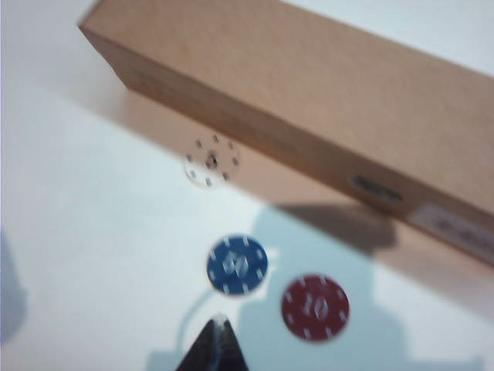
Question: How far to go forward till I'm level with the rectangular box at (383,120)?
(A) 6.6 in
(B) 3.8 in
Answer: B

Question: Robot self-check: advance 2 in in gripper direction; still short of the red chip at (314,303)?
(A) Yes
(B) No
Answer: A

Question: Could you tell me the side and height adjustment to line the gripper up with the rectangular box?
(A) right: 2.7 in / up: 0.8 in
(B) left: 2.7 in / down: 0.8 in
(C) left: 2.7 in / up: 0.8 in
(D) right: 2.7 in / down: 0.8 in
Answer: A

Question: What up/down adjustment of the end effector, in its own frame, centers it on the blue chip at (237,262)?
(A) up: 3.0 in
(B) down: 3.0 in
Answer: B

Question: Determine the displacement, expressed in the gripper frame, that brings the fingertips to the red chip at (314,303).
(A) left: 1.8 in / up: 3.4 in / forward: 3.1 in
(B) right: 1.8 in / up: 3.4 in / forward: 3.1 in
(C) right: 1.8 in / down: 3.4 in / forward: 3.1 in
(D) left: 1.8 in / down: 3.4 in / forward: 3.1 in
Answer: C

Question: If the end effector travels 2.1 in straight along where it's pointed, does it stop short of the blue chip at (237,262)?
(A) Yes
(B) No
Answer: A

